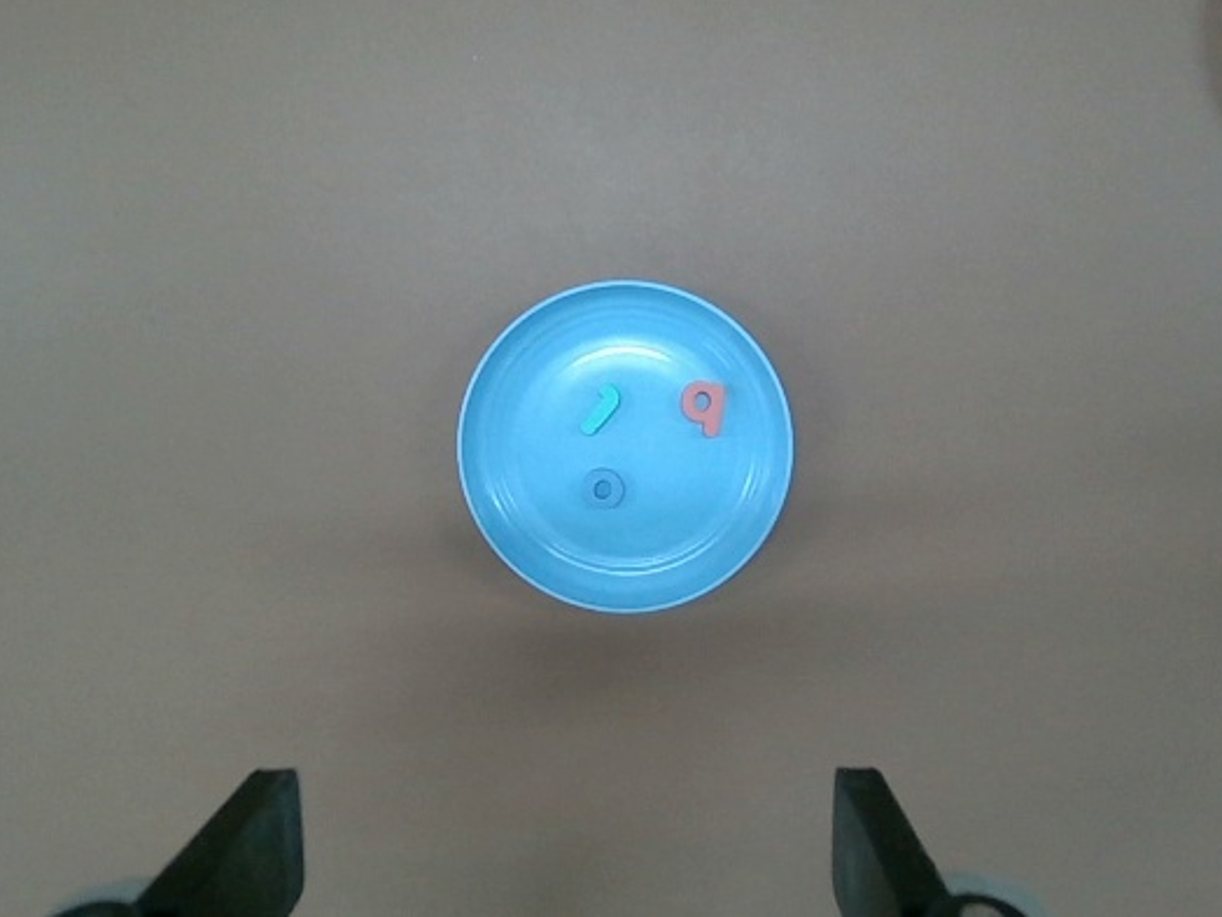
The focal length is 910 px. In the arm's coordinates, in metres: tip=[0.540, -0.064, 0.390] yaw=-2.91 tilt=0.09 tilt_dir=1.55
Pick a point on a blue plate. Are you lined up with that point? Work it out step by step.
Blue plate: pixel (623, 418)
Going straight down, the gripper lands at: (624, 439)
Error right in the image: about -0.001 m
Error up in the image: about 0.013 m
Image right, in the arm's axes = (cos(yaw), sin(yaw)) = (cos(-2.91), sin(-2.91)) = (-0.973, -0.230)
Image up, in the arm's axes = (-sin(yaw), cos(yaw)) = (0.230, -0.973)
Move = error right * image right + error up * image up = -0.001 * (-0.973, -0.230) + 0.013 * (0.230, -0.973) = (0.004, -0.012) m
Goal = tip + move = (0.540, -0.064) + (0.004, -0.012) = (0.544, -0.076) m
Distance to move = sqrt(0.004^2 + (-0.012)^2) = 0.013 m
Lined up (within 0.02 m)? 0.013 < 0.02, so yes
